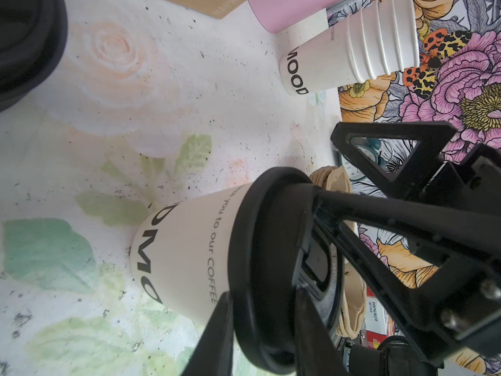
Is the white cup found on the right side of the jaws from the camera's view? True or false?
false
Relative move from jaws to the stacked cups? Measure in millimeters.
right: 108 mm, up: 67 mm, forward: 277 mm
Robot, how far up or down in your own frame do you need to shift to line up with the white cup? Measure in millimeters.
up: 6 mm
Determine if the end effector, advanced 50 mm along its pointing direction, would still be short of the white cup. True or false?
false
